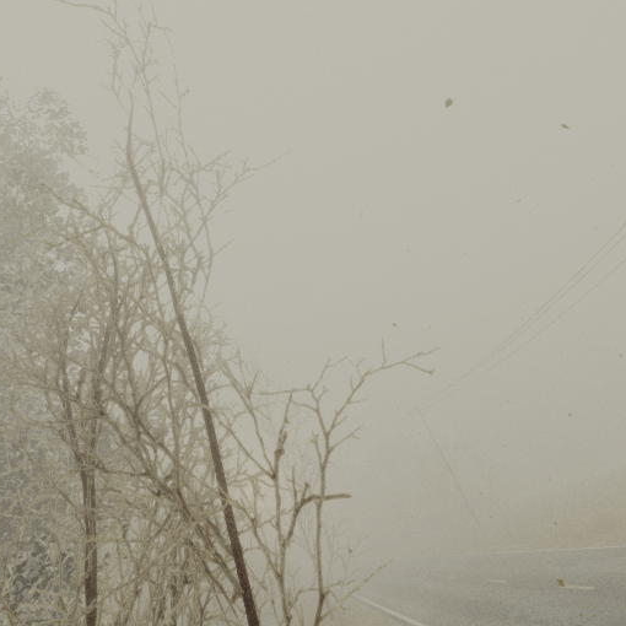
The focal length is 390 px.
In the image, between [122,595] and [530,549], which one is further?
[530,549]

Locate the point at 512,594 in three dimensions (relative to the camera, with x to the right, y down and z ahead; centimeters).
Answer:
(668, 952, 1317)

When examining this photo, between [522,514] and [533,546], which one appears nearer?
[533,546]

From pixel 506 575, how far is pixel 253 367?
18267mm

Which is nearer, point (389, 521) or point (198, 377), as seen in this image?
point (198, 377)

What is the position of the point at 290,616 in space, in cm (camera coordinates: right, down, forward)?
(-18, 238, 300)

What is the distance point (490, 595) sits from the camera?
14058 millimetres

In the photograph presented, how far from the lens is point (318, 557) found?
3.29 meters

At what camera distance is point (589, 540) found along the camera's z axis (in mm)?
16429

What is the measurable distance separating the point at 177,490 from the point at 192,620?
121cm

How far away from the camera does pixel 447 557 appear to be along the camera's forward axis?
27231 mm

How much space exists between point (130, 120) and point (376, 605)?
25.1 m

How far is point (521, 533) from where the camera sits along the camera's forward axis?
23615 mm

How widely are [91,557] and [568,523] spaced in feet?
75.3

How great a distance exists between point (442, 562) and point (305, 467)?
11493 mm

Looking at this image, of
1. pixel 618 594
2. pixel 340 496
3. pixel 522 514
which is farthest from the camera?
pixel 522 514

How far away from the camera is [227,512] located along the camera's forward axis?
12.9 ft

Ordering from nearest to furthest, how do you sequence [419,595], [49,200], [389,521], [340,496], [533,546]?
[340,496], [49,200], [419,595], [533,546], [389,521]

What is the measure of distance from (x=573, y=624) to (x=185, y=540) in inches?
411

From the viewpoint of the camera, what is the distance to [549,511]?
1117 inches
